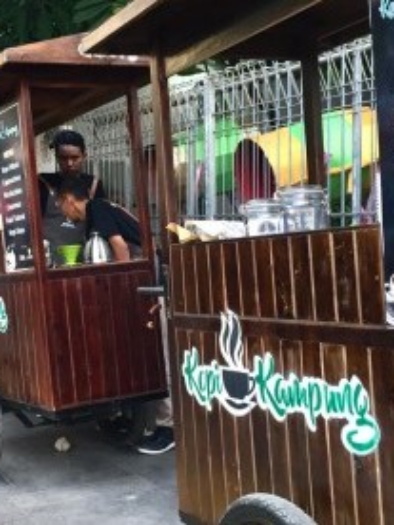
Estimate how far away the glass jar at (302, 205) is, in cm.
280.9
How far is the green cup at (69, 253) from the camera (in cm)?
480.9
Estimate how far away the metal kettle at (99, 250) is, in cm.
478.9
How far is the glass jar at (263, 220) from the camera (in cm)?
288.0
